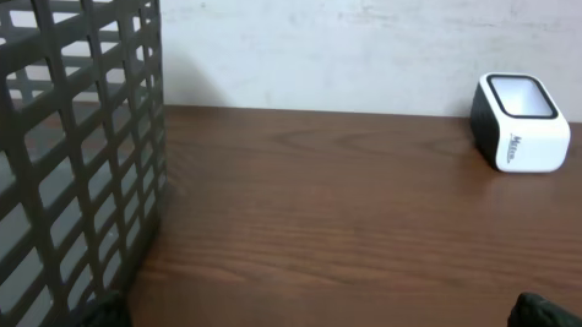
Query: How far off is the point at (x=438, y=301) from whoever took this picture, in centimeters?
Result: About 30.2 cm.
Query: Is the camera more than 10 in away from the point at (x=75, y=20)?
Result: No.
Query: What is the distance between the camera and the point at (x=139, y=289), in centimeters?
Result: About 31.8 cm.
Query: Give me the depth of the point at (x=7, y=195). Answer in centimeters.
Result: About 15.3 cm.
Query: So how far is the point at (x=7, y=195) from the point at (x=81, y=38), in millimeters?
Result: About 85 mm.
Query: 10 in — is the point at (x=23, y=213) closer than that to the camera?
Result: Yes.
